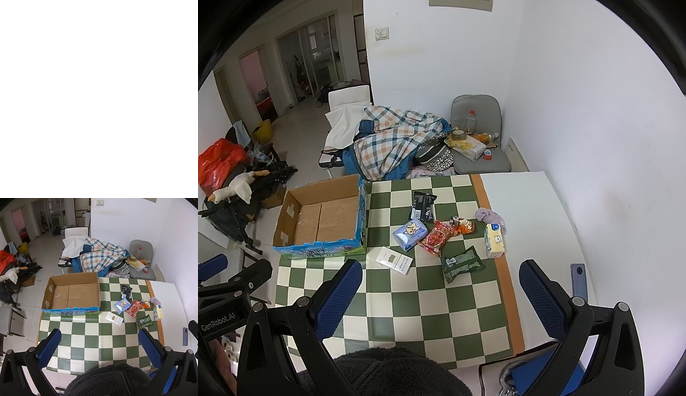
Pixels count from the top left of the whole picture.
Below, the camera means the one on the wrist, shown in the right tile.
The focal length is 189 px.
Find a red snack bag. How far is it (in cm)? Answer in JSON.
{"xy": [436, 238], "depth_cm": 59.5}
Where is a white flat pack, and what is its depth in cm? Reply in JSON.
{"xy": [395, 260], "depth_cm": 56.0}
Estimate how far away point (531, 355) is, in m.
0.55
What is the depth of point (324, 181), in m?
0.61
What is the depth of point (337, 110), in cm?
127.4
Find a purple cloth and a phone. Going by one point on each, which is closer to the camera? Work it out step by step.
Purple cloth: at (488, 216), depth: about 65.0 cm
Phone: at (578, 280), depth: about 53.0 cm
Comparison: 53.0 < 65.0
Closer to the camera: phone
